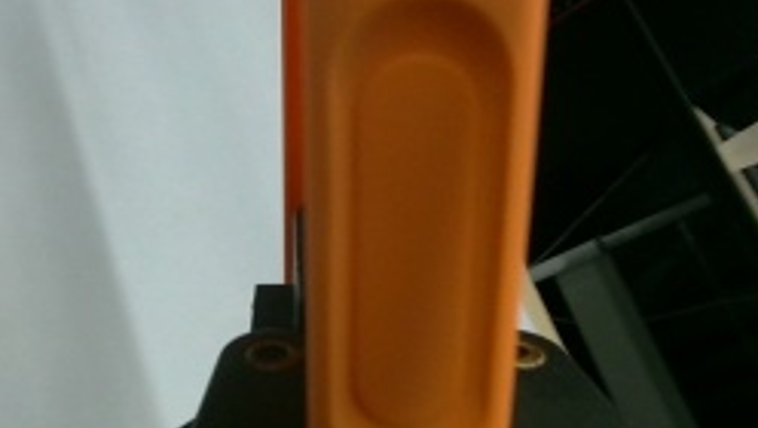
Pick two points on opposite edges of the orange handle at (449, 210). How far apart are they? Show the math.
Real size ~ 1.4 cm
Opposite edges: (307, 210), (527, 210)
Size in pixels = 527 - 307 = 220 px
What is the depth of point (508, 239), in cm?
4.2
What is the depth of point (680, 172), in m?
1.649
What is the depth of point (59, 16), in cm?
25.9
